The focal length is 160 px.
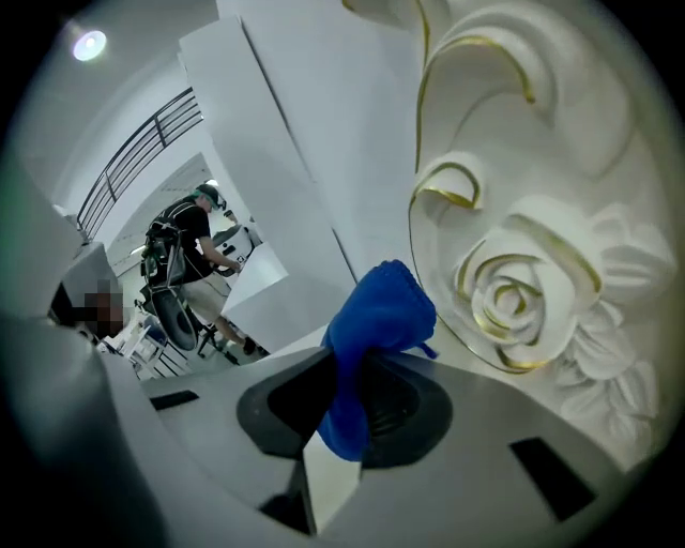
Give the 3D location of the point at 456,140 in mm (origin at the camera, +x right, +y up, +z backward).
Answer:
(48, 57, -50)

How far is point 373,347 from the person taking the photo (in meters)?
0.092

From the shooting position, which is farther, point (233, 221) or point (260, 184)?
point (233, 221)

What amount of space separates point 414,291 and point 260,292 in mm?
667

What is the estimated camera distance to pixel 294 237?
594 mm

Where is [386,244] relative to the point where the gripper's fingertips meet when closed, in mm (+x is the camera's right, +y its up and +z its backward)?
(77, 99, -159)

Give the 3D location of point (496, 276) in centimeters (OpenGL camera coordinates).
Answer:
(6.7, -0.2, -5.6)

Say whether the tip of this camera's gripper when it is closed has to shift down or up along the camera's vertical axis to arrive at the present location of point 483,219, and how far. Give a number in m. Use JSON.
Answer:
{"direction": "up", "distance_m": 0.077}

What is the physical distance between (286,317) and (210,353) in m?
2.083

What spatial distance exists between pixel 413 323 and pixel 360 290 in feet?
0.141

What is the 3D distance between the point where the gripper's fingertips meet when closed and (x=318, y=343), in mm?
225

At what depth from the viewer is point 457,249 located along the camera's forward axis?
82mm

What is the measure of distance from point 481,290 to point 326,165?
375 mm

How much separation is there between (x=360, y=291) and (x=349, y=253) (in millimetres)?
512

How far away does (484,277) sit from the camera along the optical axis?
0.065m

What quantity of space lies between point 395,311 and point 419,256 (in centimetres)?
5.1

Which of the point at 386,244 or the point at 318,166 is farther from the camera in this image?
the point at 318,166

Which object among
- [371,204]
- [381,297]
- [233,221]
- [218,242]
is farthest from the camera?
[233,221]

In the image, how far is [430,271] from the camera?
4.56 inches

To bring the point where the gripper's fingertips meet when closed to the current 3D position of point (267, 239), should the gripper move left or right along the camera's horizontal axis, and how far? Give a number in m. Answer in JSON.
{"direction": "left", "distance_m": 0.285}

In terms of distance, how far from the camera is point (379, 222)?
250 millimetres

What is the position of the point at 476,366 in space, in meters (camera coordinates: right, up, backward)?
(0.111, -0.080, -0.102)

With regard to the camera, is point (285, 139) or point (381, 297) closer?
point (381, 297)

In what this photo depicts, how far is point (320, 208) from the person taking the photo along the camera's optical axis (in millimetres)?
579

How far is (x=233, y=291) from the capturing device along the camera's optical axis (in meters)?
0.748

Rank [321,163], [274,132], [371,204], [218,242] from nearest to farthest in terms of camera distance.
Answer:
[371,204] → [321,163] → [274,132] → [218,242]

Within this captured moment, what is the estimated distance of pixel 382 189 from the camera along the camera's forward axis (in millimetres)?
192
